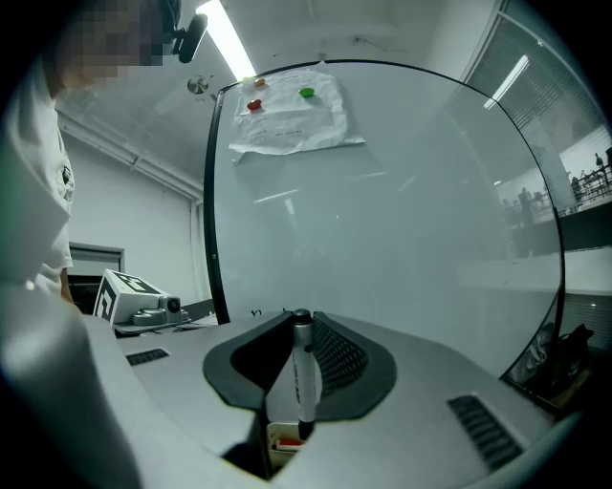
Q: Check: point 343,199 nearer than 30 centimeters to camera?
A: Yes
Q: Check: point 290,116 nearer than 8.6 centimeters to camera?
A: No
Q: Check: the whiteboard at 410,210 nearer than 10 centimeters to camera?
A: No
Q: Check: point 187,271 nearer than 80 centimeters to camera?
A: No
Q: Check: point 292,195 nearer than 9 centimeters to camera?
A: No
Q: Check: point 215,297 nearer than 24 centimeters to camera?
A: Yes
